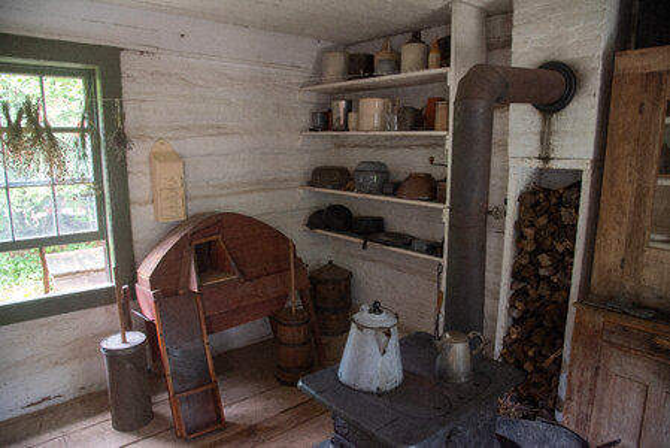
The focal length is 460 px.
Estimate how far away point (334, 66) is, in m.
3.639
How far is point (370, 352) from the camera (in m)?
1.643
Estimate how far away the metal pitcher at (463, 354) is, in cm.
166.9
